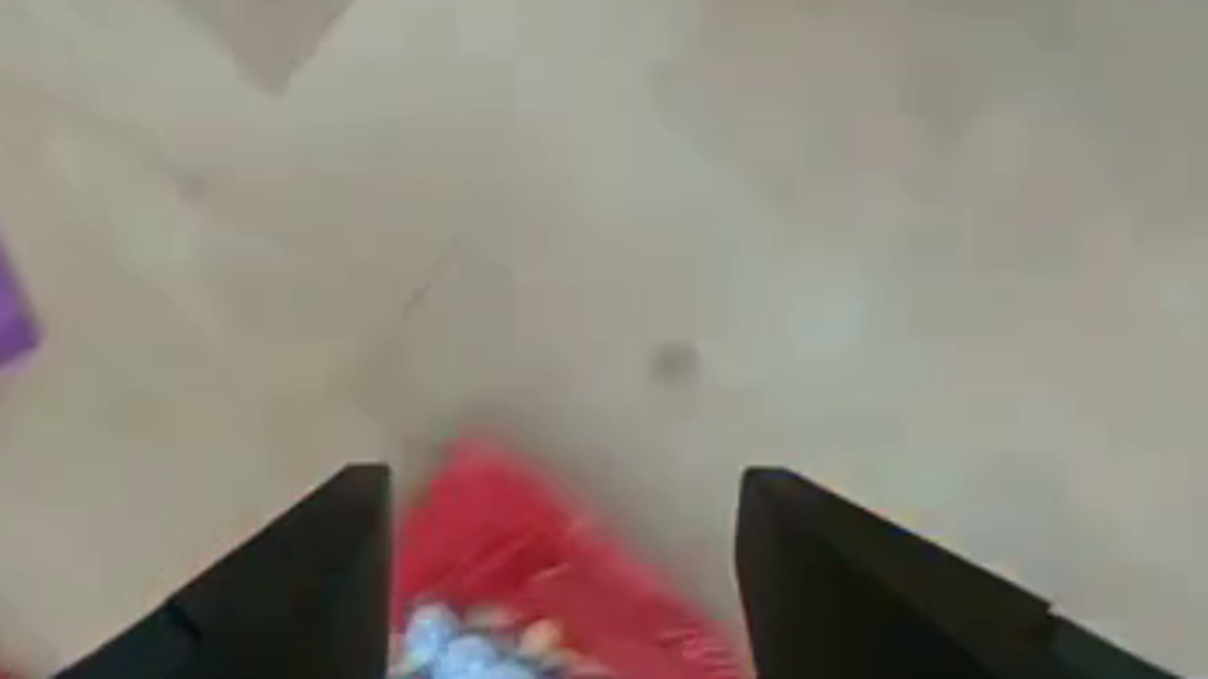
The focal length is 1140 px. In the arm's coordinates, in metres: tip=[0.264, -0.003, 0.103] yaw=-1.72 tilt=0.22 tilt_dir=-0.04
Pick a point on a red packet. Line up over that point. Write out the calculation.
Red packet: at (537, 666)
Spot straight below the gripper: (525, 320)
Gap right in the picture: about 0.003 m
Gap up in the picture: about -0.065 m
Picture right, in the arm's axes = (cos(yaw), sin(yaw)) = (cos(-1.72), sin(-1.72)) = (-0.149, -0.989)
Picture up, in the arm's axes = (-sin(yaw), cos(yaw)) = (0.989, -0.149)
Move = gap right * picture right + gap up * picture up = 0.003 * (-0.149, -0.989) + (-0.065) * (0.989, -0.149) = (-0.065, 0.007) m
Goal = tip + move = (0.264, -0.003) + (-0.065, 0.007) = (0.199, 0.004) m
Length of the move = sqrt((-0.065)^2 + 0.007^2) = 0.065 m
Lined up already (within 0.02 m)? 0.065 >= 0.02, so no
